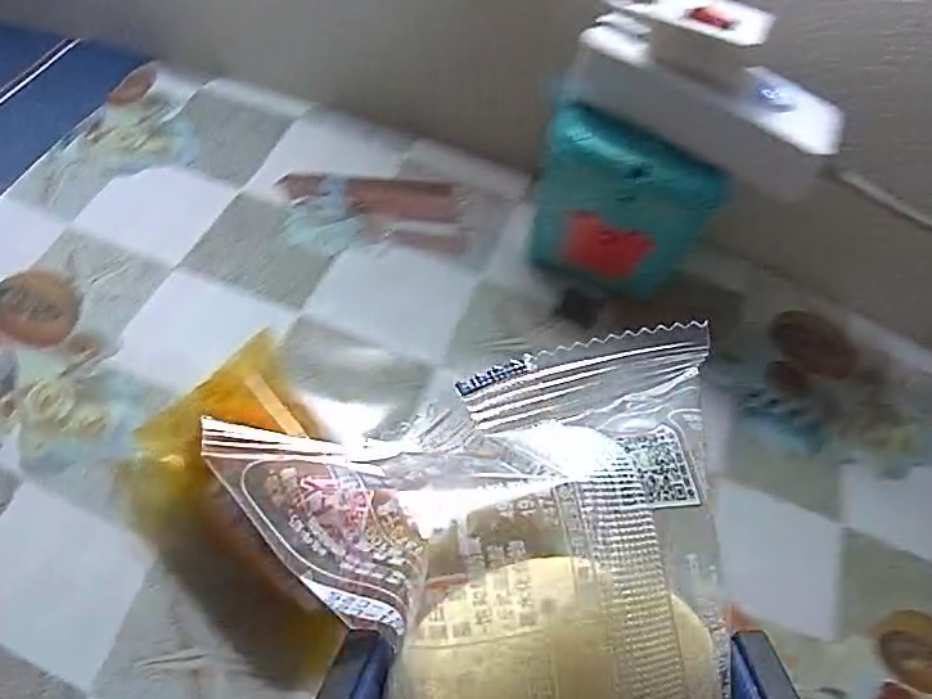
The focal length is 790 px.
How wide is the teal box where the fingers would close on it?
7.6 cm
